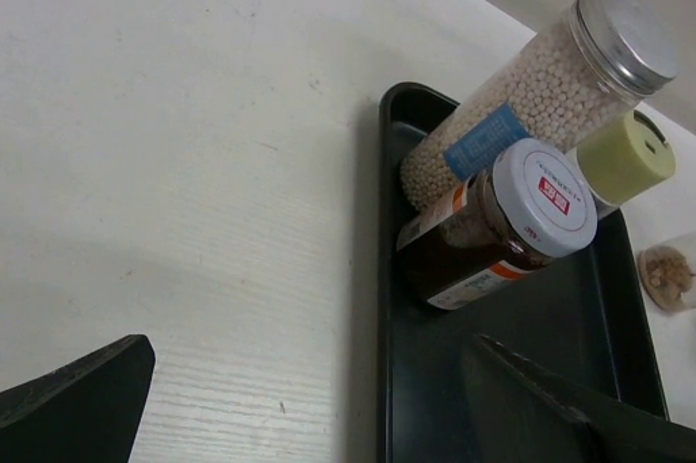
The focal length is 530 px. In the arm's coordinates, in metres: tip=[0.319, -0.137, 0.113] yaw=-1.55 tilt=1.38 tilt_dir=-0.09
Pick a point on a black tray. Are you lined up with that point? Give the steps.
Black tray: pixel (576, 318)
Spot straight below the gripper: (191, 420)
Offset right in the image ≈ 0.276 m
Offset up in the image ≈ 0.104 m
Image right, in the arm's axes = (cos(yaw), sin(yaw)) = (cos(-1.55), sin(-1.55)) = (0.021, -1.000)
Image up, in the arm's axes = (-sin(yaw), cos(yaw)) = (1.000, 0.021)
Move = offset right × image right + offset up × image up = 0.276 × (0.021, -1.000) + 0.104 × (1.000, 0.021) = (0.110, -0.274) m
New position = tip + move = (0.319, -0.137) + (0.110, -0.274) = (0.429, -0.411) m
Distance to move = √(0.110² + (-0.274)²) = 0.295 m
Lined up (within 0.02 m)? 0.295 ≥ 0.02, so no
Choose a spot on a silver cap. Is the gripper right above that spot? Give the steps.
Silver cap: pixel (633, 43)
Spot straight below the gripper: (191, 420)
Offset right in the image ≈ 0.131 m
Offset up in the image ≈ 0.147 m
Image right, in the arm's axes = (cos(yaw), sin(yaw)) = (cos(-1.55), sin(-1.55)) = (0.021, -1.000)
Image up, in the arm's axes = (-sin(yaw), cos(yaw)) = (1.000, 0.021)
Move = offset right × image right + offset up × image up = 0.131 × (0.021, -1.000) + 0.147 × (1.000, 0.021) = (0.150, -0.128) m
New position = tip + move = (0.319, -0.137) + (0.150, -0.128) = (0.469, -0.265) m
Distance to move = √(0.150² + (-0.128)²) = 0.197 m
Lined up (within 0.02 m)? 0.197 ≥ 0.02, so no
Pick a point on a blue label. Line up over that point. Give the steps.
Blue label: pixel (500, 129)
Spot straight below the gripper: (191, 420)
Offset right in the image ≈ 0.120 m
Offset up in the image ≈ 0.149 m
Image right, in the arm's axes = (cos(yaw), sin(yaw)) = (cos(-1.55), sin(-1.55)) = (0.021, -1.000)
Image up, in the arm's axes = (-sin(yaw), cos(yaw)) = (1.000, 0.021)
Move = offset right × image right + offset up × image up = 0.120 × (0.021, -1.000) + 0.149 × (1.000, 0.021) = (0.152, -0.117) m
New position = tip + move = (0.319, -0.137) + (0.152, -0.117) = (0.471, -0.254) m
Distance to move = √(0.152² + (-0.117)²) = 0.192 m
Lined up before the move (within 0.02 m)? 0.192 ≥ 0.02, so no
